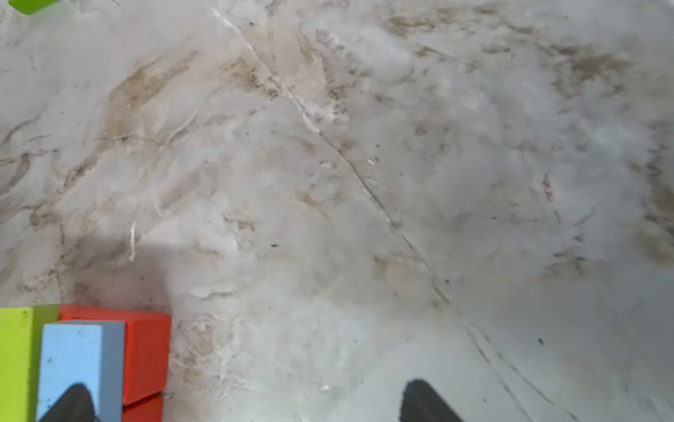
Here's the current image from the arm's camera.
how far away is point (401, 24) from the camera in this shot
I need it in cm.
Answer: 19.3 cm.
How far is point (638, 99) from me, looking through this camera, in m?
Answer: 0.175 m.
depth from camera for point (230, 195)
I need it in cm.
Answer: 19.9 cm.
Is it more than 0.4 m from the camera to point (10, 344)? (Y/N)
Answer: N.
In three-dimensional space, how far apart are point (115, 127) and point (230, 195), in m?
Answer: 0.078 m.
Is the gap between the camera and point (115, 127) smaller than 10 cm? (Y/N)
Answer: N.
